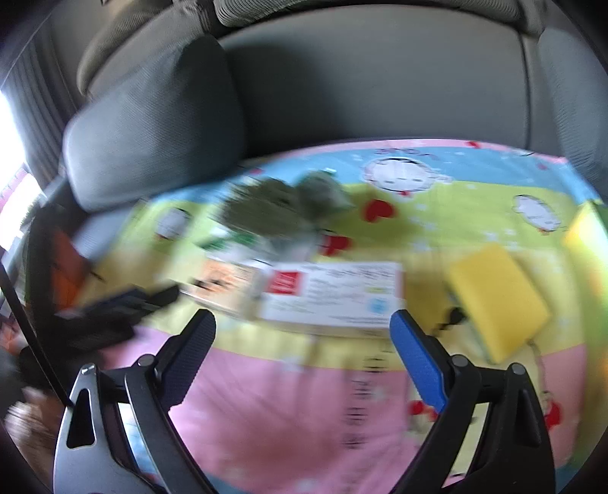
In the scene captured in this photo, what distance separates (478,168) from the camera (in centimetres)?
28.0

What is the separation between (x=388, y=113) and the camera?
1.311 ft

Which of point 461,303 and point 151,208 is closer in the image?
point 461,303

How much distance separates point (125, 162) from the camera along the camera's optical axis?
1.230ft

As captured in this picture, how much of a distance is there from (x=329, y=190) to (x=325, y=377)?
0.180 meters

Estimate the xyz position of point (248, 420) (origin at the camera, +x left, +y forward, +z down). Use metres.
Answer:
(0.047, 0.150, 0.141)

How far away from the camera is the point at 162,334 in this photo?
8.95 inches

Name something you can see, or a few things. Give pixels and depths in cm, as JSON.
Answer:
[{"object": "white box", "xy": [334, 295], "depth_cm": 17.8}, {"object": "green cloth", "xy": [262, 211], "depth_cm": 20.3}]

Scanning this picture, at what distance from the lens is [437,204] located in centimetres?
25.2

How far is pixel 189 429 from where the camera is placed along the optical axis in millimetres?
147

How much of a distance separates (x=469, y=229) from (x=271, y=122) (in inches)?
17.58

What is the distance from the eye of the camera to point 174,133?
0.341 meters

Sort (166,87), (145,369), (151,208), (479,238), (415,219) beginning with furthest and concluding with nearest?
1. (151,208)
2. (166,87)
3. (415,219)
4. (479,238)
5. (145,369)

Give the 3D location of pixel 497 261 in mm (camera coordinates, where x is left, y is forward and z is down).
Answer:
(-166, 152, 11)

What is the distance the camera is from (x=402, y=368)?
5.96 inches

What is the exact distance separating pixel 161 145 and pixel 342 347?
0.445 m

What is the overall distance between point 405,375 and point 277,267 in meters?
0.146

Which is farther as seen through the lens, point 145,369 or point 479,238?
point 479,238
